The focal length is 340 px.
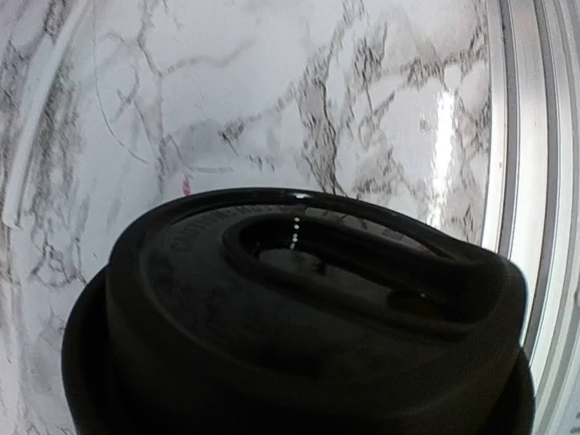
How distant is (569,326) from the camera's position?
13.5 cm

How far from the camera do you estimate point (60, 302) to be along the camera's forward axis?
0.548 feet

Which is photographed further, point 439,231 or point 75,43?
point 75,43

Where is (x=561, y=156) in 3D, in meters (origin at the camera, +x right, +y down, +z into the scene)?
(0.151, -0.036, 0.144)

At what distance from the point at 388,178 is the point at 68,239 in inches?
7.05

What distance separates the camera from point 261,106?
16.2 centimetres

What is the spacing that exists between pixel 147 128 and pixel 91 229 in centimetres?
6.4

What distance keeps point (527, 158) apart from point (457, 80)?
5.6 cm

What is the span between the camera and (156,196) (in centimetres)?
16.4

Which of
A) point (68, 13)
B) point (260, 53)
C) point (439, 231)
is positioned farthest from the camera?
point (68, 13)

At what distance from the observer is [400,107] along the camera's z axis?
0.15 m

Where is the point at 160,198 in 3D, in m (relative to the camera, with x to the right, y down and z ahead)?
(-0.066, -0.010, 0.164)

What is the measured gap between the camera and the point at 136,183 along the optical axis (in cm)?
16.6

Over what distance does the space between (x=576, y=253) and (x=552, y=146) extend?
0.200ft

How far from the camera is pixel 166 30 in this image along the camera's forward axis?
0.568ft

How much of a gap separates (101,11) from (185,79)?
104 millimetres

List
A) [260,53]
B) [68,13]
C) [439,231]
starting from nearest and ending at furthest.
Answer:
[439,231]
[260,53]
[68,13]

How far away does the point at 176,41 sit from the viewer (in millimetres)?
171

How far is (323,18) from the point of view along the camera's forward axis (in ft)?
0.53

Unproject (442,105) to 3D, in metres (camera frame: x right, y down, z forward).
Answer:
(0.076, -0.057, 0.152)

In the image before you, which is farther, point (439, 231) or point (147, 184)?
point (147, 184)

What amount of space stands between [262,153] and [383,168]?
58mm

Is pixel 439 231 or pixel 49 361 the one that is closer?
pixel 439 231
